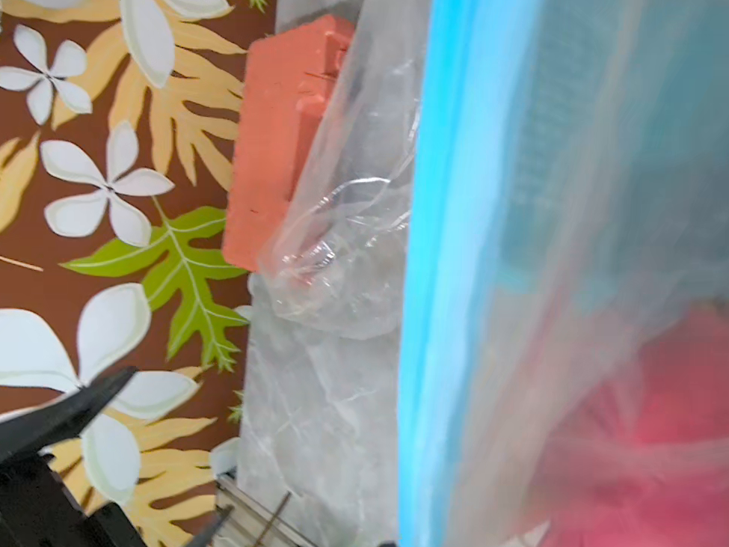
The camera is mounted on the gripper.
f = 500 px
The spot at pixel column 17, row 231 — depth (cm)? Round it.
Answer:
59 cm
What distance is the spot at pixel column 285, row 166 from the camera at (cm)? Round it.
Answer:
57 cm
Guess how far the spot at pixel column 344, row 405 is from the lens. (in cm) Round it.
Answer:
54 cm
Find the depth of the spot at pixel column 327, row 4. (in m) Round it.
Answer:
0.64 m
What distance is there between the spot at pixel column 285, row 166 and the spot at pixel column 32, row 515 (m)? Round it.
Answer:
0.38 m
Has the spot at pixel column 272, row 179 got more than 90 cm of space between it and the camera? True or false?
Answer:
False
